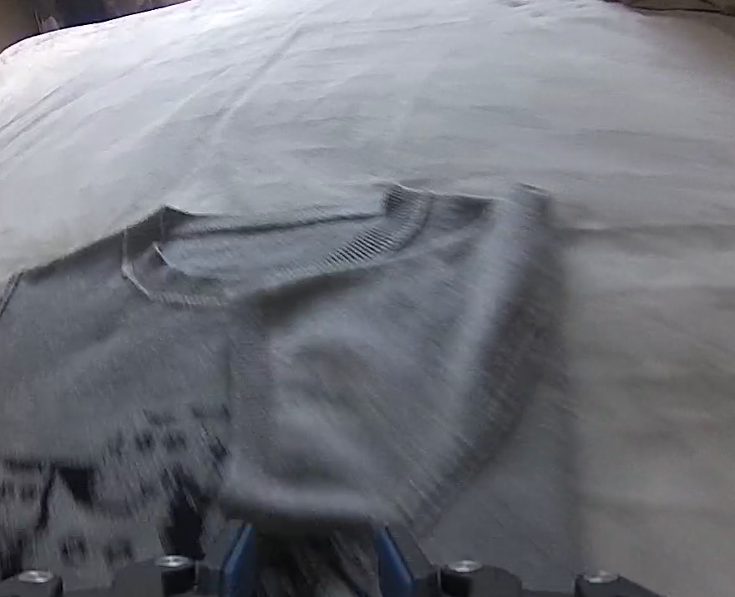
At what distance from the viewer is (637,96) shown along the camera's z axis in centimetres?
45.3

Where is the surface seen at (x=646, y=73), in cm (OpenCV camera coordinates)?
(25.0, -20.8, 49.1)

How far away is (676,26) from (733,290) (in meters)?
0.49

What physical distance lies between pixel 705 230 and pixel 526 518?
0.21m

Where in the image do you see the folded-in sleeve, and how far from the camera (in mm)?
(373,366), 258 mm

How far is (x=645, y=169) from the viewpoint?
14.27 inches

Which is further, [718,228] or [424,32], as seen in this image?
[424,32]

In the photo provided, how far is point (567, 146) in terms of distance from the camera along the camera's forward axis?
1.302 ft

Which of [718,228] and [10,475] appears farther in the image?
[718,228]

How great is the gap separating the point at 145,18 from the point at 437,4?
761mm

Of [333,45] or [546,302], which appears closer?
[546,302]

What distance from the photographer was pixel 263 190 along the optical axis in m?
0.41

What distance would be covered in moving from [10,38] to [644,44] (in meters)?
2.36

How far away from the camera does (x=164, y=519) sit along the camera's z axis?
21.6 centimetres

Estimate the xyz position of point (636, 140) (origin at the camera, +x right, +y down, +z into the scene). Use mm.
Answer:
(186, -113, 392)

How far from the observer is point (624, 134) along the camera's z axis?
40.1cm

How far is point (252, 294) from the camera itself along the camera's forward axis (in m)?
0.32

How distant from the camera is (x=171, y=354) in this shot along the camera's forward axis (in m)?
0.29
